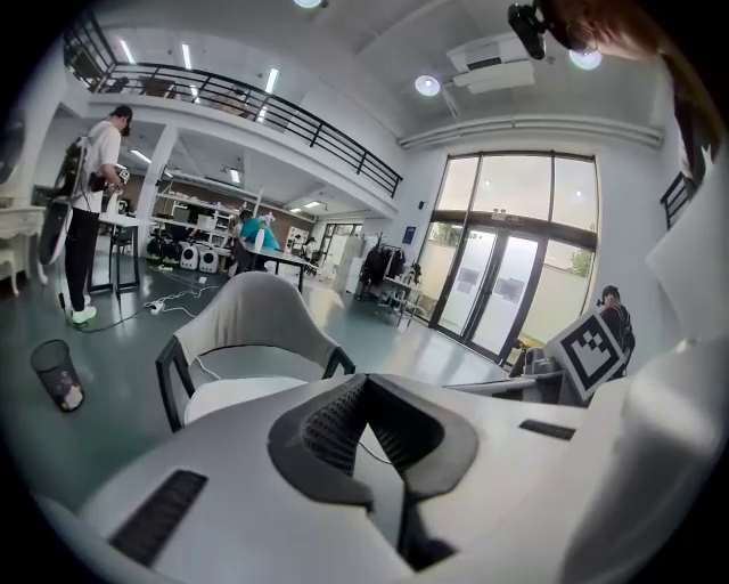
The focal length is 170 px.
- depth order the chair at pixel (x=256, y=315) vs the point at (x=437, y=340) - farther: the point at (x=437, y=340)
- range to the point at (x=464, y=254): 3.31 meters
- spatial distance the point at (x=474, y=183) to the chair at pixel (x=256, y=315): 4.67 meters
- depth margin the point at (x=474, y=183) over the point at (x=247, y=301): 2.63 meters
